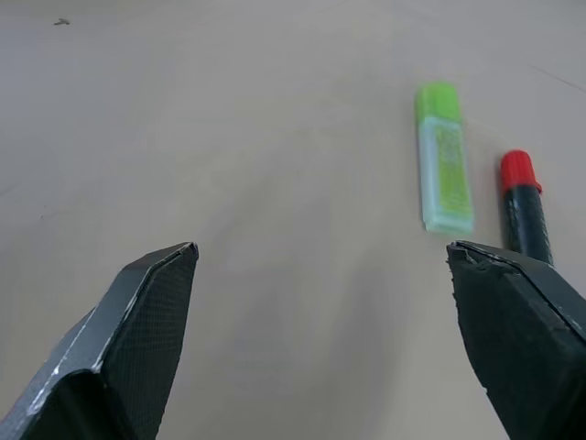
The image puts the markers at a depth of twenty-two centimetres.
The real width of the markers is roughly three centimetres.
